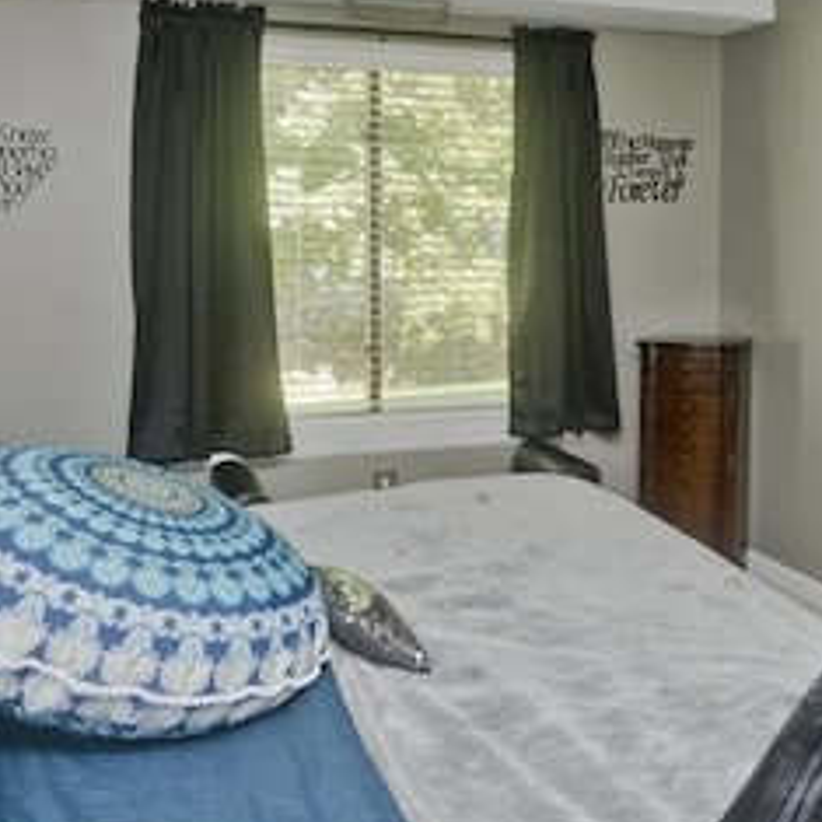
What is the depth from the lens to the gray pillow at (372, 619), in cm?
187.2
